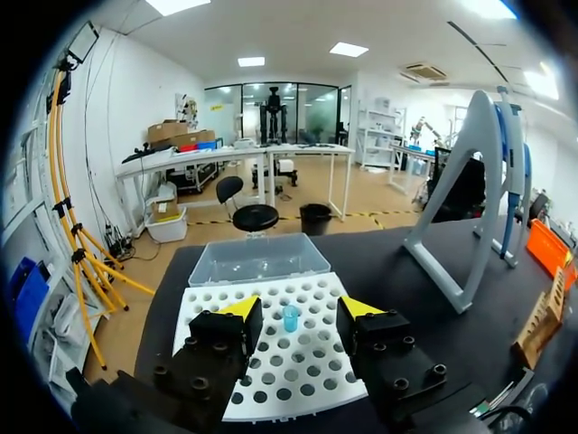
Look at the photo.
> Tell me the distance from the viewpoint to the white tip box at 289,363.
approx. 9.0 cm
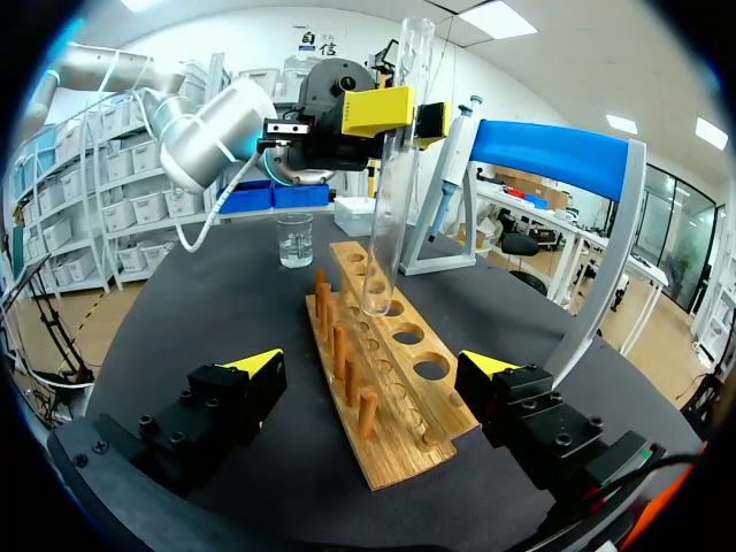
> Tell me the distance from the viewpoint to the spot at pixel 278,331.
approx. 26.2 cm
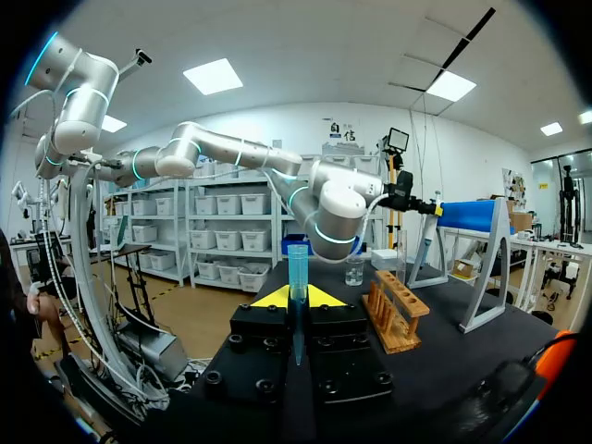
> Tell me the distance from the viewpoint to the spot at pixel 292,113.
approx. 259.2 cm
